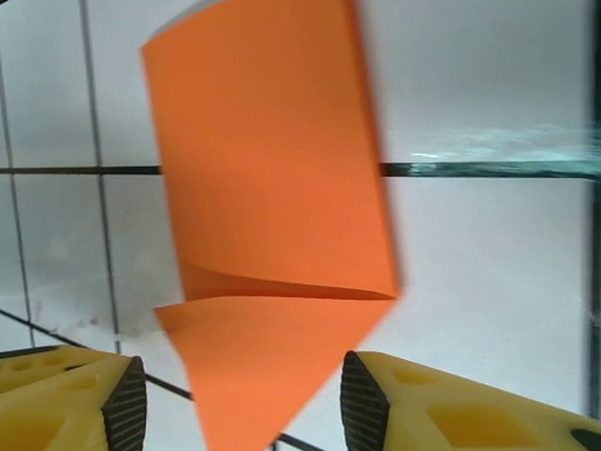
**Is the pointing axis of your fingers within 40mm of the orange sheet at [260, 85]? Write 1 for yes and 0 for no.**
1

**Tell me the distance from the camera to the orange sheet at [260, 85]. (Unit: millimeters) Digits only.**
173

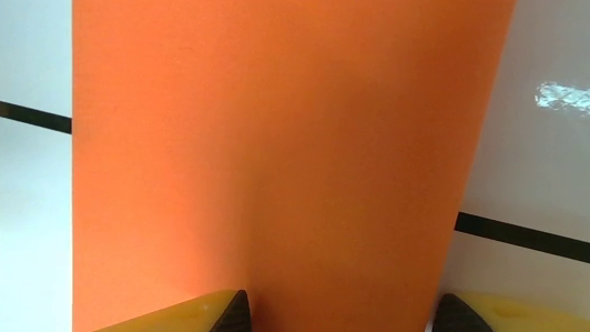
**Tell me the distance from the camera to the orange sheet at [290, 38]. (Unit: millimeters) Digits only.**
79

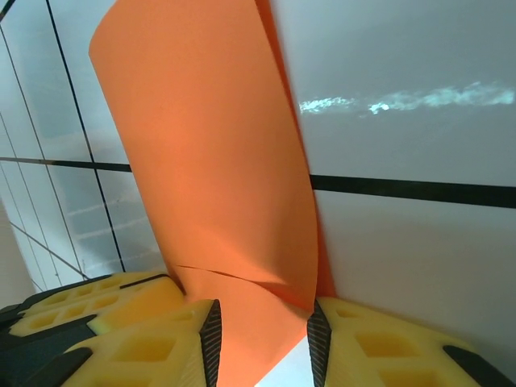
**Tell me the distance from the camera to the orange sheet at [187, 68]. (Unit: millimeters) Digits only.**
98

